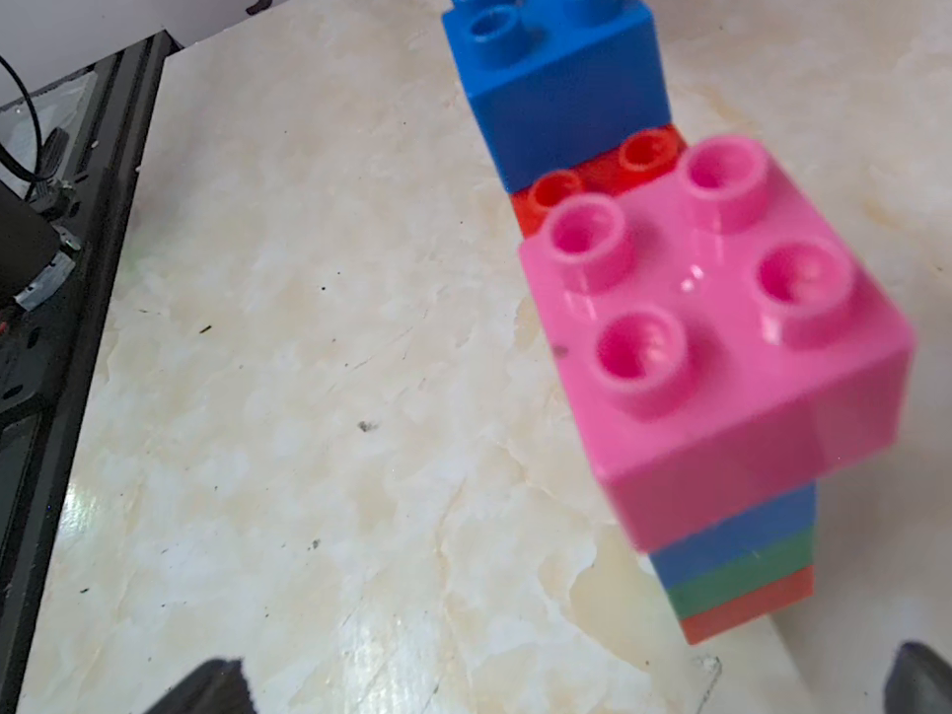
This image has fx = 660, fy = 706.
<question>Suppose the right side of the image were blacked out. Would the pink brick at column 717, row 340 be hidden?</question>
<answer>yes</answer>
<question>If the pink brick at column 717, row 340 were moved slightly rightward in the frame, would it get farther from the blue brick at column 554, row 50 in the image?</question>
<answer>yes</answer>
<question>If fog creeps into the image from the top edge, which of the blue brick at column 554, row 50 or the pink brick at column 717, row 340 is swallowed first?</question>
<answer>the blue brick</answer>
